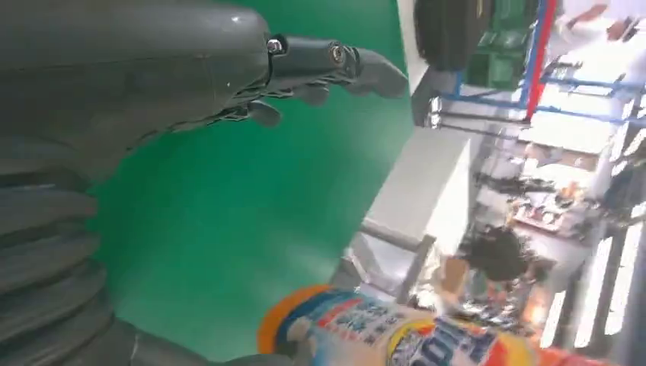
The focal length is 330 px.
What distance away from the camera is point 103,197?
273 millimetres

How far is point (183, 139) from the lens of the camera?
32.3 cm

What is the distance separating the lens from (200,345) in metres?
0.411
